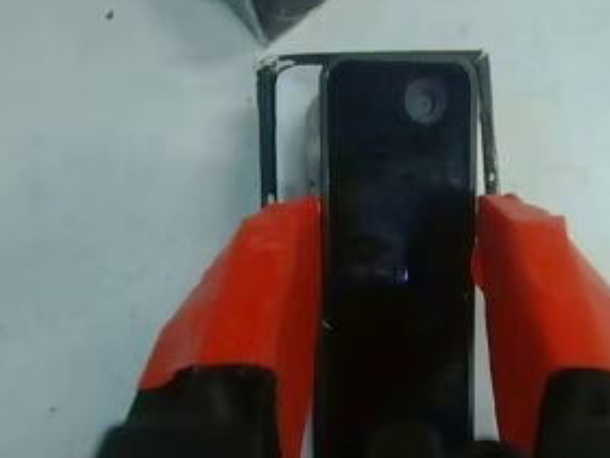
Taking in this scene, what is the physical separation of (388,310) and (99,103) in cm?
8.7

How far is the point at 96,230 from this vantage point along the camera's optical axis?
6.13 inches

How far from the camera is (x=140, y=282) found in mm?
152

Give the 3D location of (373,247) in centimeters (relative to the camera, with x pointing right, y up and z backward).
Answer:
(1.3, -0.4, -12.3)

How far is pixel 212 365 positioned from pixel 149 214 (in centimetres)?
8.6

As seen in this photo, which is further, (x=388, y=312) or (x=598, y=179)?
(x=598, y=179)

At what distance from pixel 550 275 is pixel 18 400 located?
0.12 metres

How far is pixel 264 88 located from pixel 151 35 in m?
0.04

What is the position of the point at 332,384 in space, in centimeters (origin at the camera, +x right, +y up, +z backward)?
(0.5, -3.0, -12.4)

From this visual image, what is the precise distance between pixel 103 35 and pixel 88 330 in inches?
2.75

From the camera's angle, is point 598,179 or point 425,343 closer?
point 425,343

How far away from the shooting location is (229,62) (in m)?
0.16

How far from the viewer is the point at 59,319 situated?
152 millimetres

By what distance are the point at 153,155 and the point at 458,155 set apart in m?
0.07

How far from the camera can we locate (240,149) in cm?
15.7

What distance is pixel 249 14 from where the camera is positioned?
0.15 meters

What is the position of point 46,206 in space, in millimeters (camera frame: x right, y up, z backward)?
(-58, 5, -158)

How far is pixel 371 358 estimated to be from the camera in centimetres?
12.3

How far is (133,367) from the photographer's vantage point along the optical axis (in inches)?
5.82

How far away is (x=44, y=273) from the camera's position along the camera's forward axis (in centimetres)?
15.5
